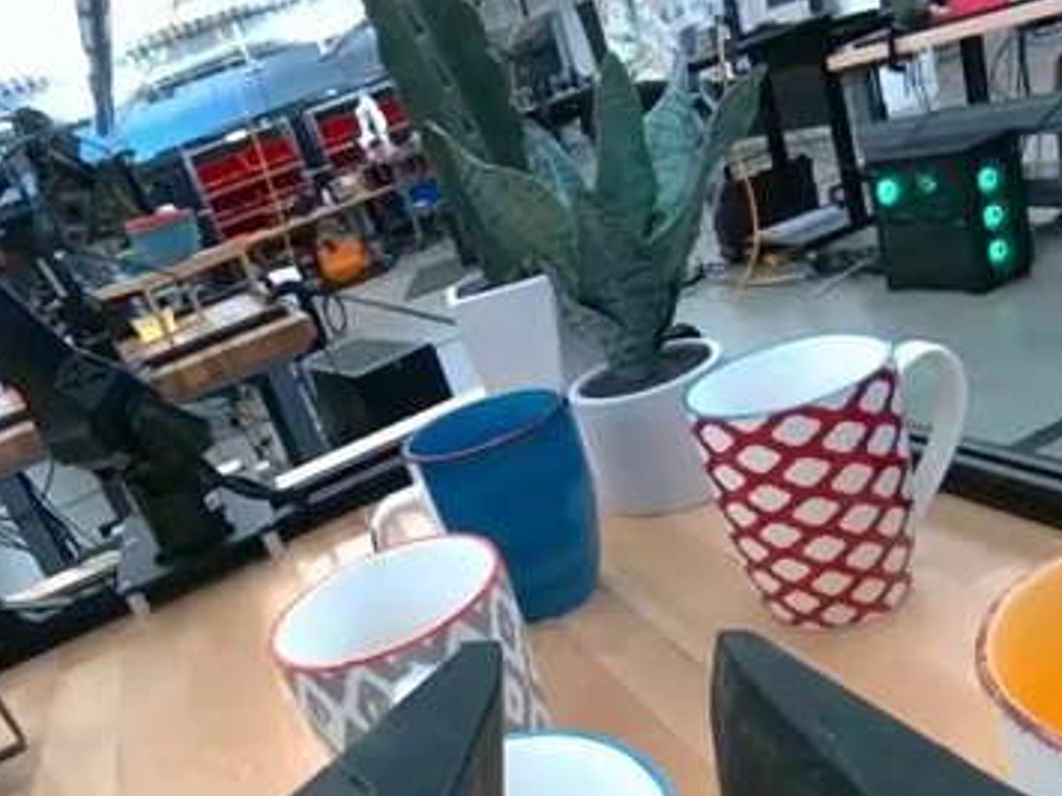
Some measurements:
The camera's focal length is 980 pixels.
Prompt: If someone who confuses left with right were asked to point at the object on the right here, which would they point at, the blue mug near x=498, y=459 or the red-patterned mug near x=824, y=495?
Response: the blue mug

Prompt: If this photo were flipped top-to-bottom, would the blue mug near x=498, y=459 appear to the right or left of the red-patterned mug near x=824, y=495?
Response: left

